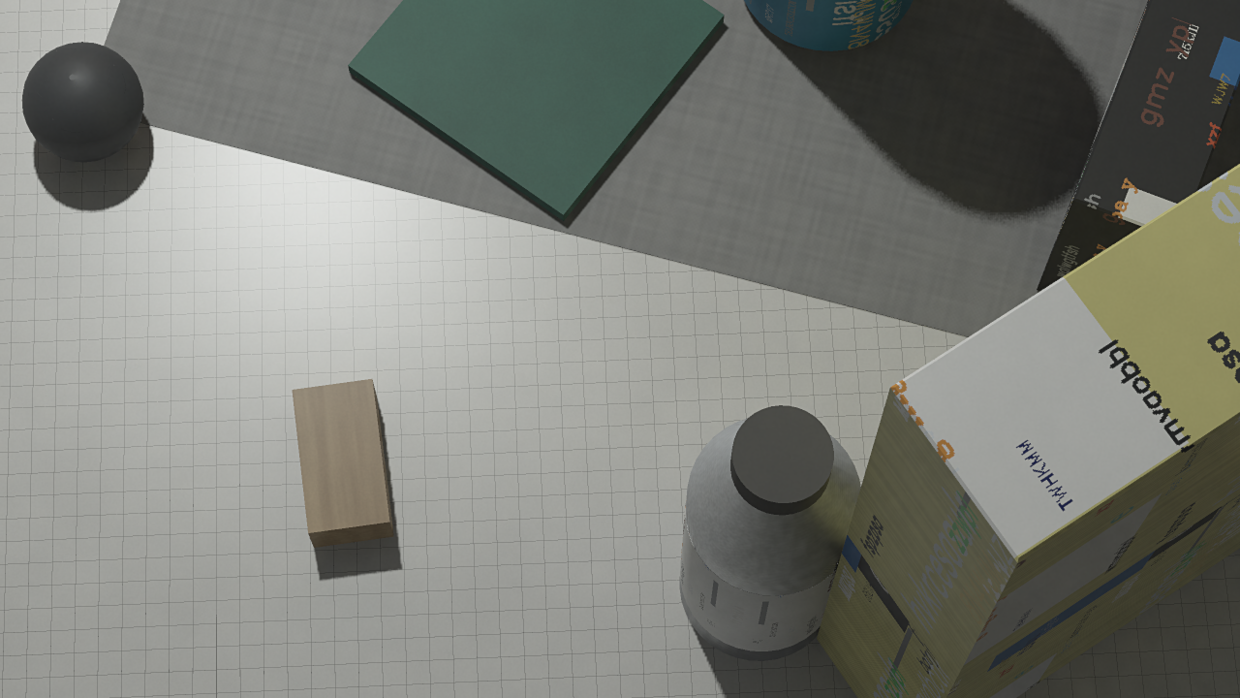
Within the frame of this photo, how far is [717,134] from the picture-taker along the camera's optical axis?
1.035 m

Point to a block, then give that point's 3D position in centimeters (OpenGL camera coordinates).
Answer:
(342,463), at (-9.5, -3.9, -97.4)

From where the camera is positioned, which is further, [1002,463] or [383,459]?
[383,459]

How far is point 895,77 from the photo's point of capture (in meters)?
1.042

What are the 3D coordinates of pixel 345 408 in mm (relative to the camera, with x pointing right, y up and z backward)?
(-95, -21, -981)

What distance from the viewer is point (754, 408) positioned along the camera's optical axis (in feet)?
3.284

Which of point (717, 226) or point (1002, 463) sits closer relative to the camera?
point (1002, 463)

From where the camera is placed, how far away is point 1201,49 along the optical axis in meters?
0.950

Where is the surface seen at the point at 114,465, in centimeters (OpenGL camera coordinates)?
(-17.7, -4.1, -99.4)

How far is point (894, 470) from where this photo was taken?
75.3 cm

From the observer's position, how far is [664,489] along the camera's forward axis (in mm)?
991

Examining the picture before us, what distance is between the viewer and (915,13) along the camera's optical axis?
1.050m

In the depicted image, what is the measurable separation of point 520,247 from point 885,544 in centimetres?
25.7

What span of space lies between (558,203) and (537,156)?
20 millimetres

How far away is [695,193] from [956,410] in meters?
0.331

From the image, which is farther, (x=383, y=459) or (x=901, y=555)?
(x=383, y=459)

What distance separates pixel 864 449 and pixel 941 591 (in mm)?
217

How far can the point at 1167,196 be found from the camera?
93.3cm
